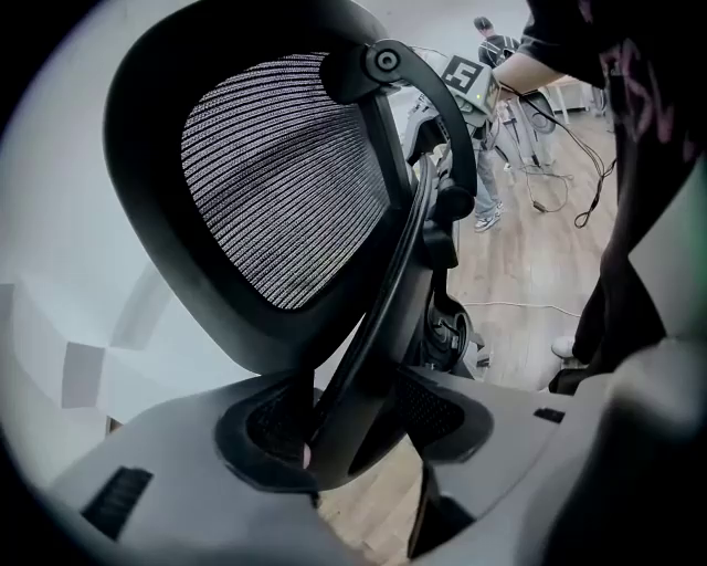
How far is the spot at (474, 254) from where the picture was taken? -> about 45.9 inches
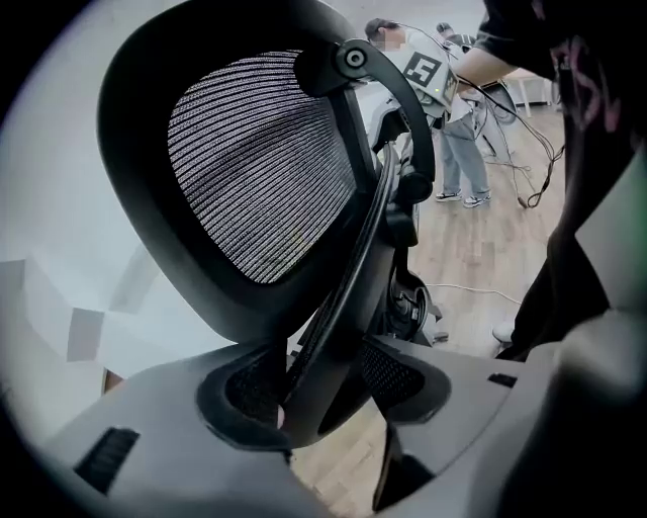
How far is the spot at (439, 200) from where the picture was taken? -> about 51.3 inches
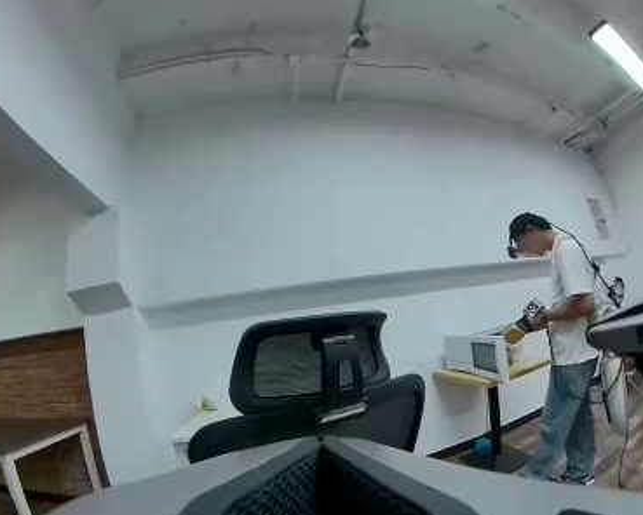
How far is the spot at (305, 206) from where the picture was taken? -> about 74.2 inches
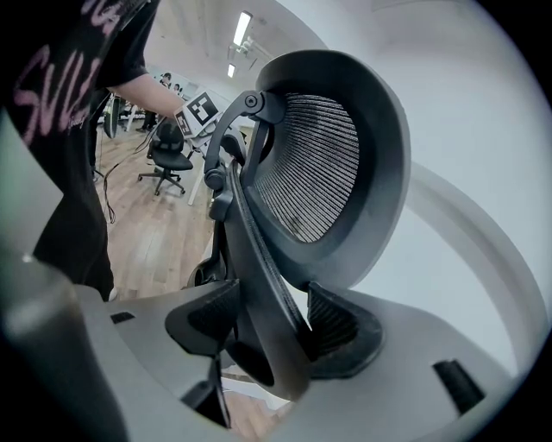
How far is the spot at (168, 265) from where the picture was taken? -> about 35.8 inches
